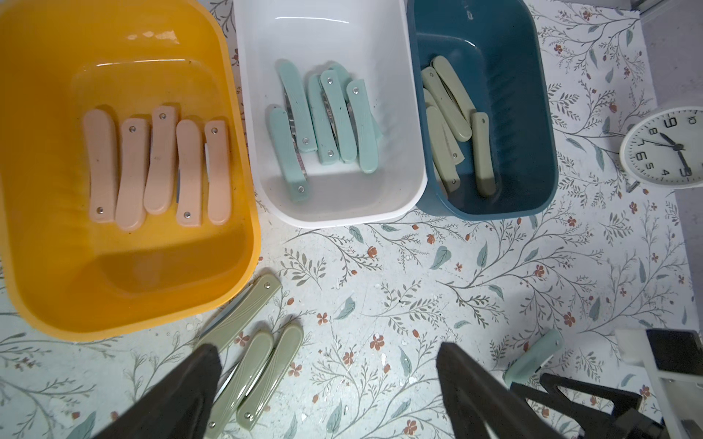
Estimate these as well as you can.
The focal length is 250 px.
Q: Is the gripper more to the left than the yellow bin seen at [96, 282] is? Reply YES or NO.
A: NO
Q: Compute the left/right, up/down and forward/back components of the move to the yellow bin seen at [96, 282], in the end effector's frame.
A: left: 214 mm; down: 61 mm; forward: 111 mm
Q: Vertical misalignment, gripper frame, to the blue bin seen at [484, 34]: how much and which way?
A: up: 142 mm
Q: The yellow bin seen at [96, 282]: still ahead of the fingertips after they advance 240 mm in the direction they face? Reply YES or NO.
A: NO
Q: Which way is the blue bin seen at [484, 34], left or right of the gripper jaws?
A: right
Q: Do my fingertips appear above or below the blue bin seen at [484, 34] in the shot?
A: below
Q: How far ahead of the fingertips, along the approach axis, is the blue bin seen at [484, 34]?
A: about 315 mm
